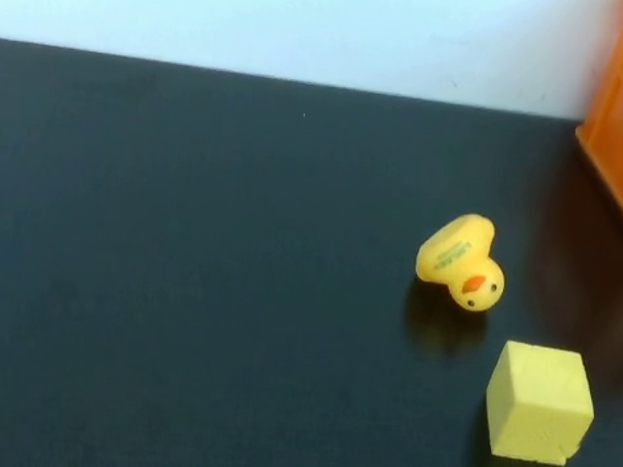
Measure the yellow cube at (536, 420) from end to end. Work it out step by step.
Actual span ≈ 5.0 cm
Edges: (530, 459), (549, 349)
Span in pixels = √((549 − 530)² + (459 − 349)²) = 112 px
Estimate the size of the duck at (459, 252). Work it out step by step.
Actual span ≈ 4.6 cm
Edges: (433, 235), (503, 282)
Span in pixels = √((503 − 433)² + (282 − 235)²) = 84 px
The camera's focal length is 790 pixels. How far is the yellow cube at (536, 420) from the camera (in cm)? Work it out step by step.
Depth = focal length × actual span ÷ span in pixels = 790 × 5.0 ÷ 112 = 35.3 cm
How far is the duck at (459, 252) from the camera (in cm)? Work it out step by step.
Depth = focal length × actual span ÷ span in pixels = 790 × 4.6 ÷ 84 = 43.3 cm
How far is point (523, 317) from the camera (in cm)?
44.9
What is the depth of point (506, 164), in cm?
58.9
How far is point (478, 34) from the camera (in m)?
0.619
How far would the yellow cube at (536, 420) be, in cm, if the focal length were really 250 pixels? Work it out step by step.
Depth = focal length × actual span ÷ span in pixels = 250 × 5.0 ÷ 112 = 11.2 cm
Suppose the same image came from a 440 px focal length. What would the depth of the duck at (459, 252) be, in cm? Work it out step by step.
Depth = focal length × actual span ÷ span in pixels = 440 × 4.6 ÷ 84 = 24.1 cm
